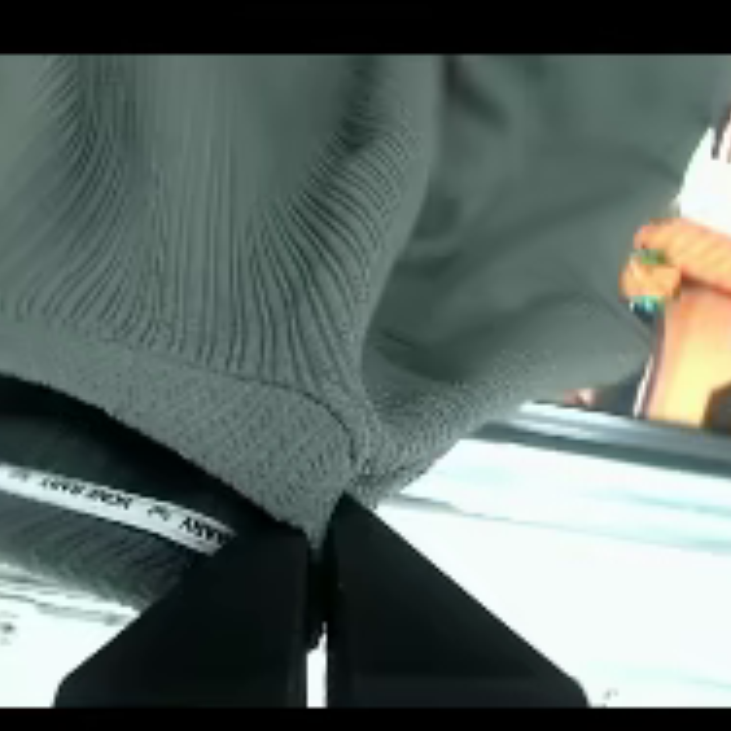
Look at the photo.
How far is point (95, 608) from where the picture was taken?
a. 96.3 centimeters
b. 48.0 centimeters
b

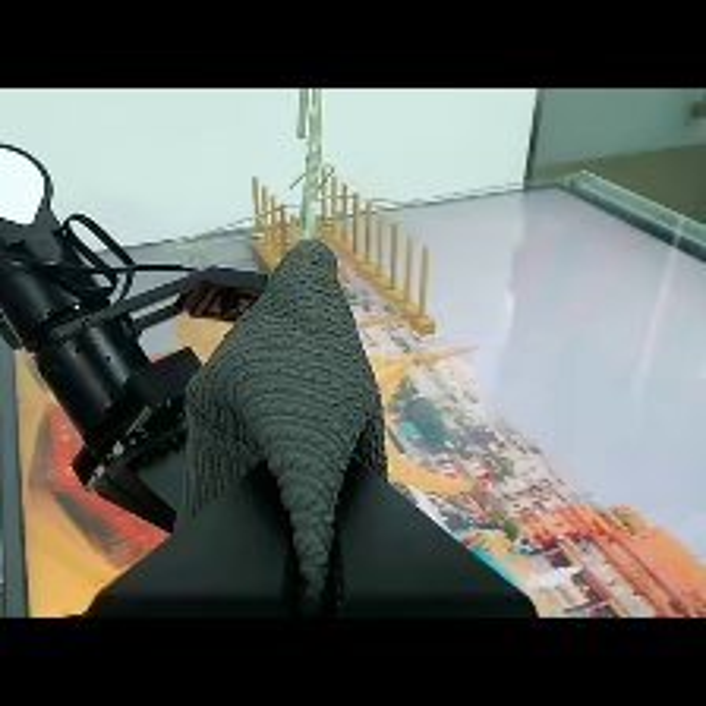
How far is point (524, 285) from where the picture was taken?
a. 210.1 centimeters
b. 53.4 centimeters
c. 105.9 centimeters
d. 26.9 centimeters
c

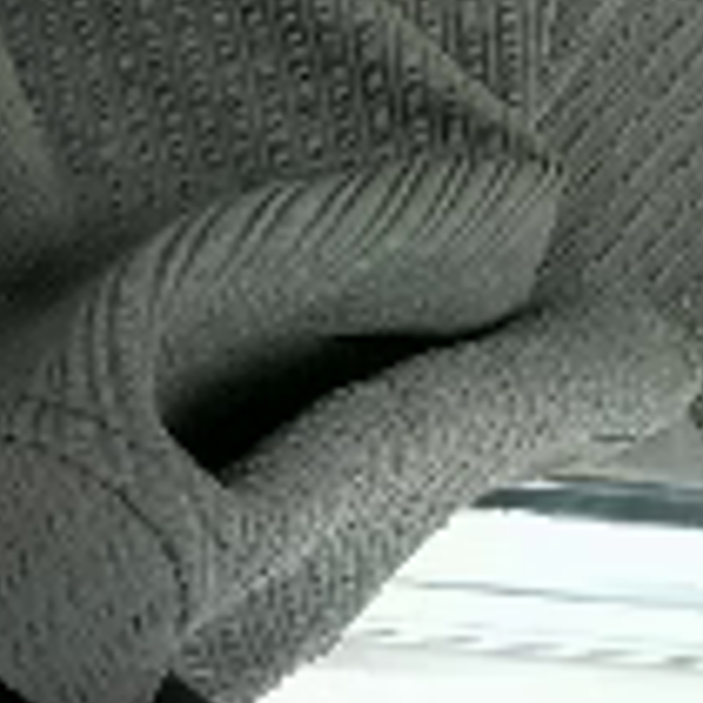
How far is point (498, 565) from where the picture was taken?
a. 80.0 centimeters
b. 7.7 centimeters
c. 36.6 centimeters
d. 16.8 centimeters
c

